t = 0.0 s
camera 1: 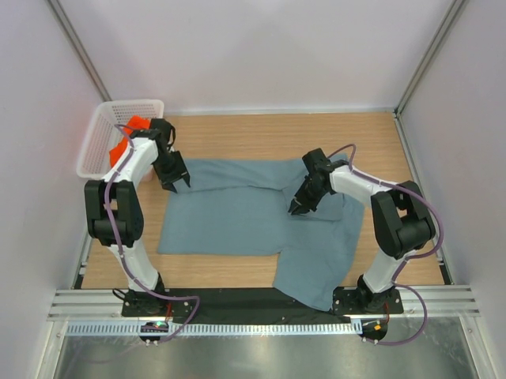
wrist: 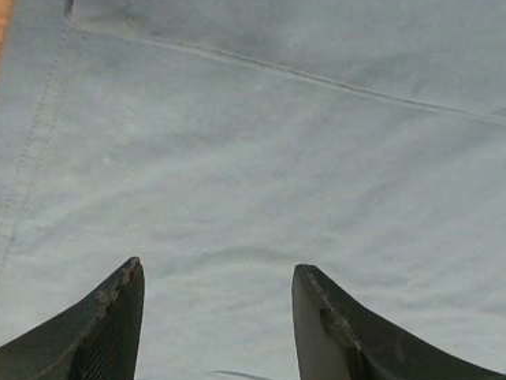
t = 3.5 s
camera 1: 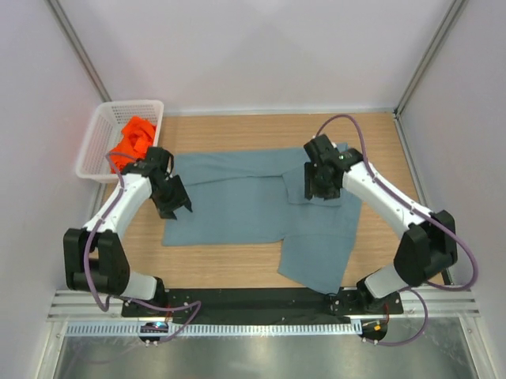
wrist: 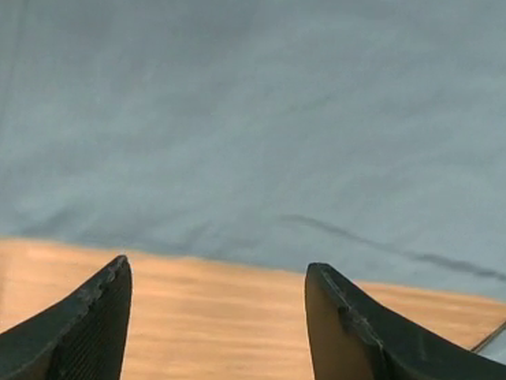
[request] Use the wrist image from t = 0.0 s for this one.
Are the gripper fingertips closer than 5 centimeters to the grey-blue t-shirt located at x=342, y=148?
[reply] no
